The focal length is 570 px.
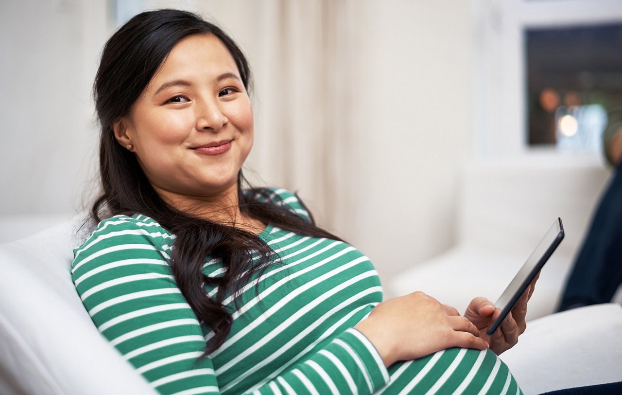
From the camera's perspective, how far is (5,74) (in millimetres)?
2457

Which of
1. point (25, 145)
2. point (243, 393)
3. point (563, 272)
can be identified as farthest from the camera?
point (25, 145)

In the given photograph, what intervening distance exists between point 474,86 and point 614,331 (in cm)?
207

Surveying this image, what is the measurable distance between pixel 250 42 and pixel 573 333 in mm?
2367

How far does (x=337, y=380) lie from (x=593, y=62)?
2.71 metres

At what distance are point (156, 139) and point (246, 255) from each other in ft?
0.78

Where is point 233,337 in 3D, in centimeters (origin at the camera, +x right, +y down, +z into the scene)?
(-11, 19, 77)

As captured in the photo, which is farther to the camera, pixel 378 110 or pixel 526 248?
pixel 378 110

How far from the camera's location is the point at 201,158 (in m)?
0.92

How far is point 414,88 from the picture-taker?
2918 millimetres

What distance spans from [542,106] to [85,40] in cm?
227

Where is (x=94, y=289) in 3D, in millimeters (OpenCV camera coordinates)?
(-270, 114, 705)

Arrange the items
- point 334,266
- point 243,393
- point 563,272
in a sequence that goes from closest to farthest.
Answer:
point 243,393
point 334,266
point 563,272

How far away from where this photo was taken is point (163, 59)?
2.95 feet

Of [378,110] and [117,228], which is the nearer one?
[117,228]

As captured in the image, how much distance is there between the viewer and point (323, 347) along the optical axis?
792 millimetres

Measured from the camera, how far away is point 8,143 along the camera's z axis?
2.48 meters

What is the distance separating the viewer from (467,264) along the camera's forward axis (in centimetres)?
228

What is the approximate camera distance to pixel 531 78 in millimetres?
2916

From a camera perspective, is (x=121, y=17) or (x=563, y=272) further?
(x=121, y=17)

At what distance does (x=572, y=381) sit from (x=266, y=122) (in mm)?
2152

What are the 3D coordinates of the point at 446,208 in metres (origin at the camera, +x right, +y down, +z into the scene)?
(0.71, 0.06, 2.96)

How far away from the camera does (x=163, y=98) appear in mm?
894
